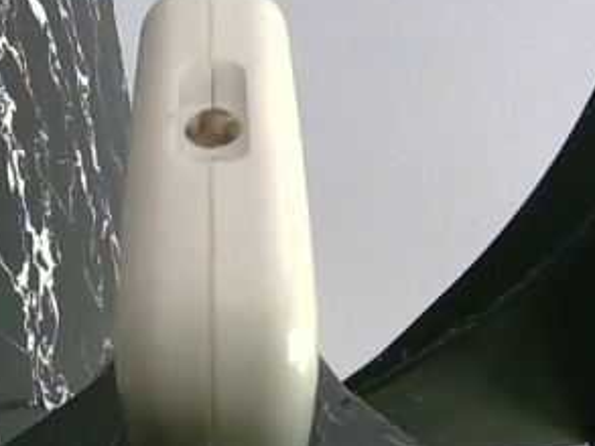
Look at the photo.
<question>I want the depth gap: how far behind the spot at pixel <220, 327> is the spot at pixel <244, 59>?</question>
<answer>21 mm</answer>
<question>How far from the spot at pixel <19, 49> is the spot at pixel <480, 189>?</question>
<answer>446 mm</answer>
<question>Depth estimate for the spot at pixel <332, 189>, please.</question>
<answer>749 mm</answer>
<question>If you stretched a string from the spot at pixel <193, 177> straight to the spot at pixel <220, 327>, how long would it be?</question>
<answer>16 mm</answer>
<question>Of the spot at pixel <19, 49> and the spot at pixel <340, 278>, which sits deeper in the scene?</question>
<answer>the spot at pixel <340, 278></answer>
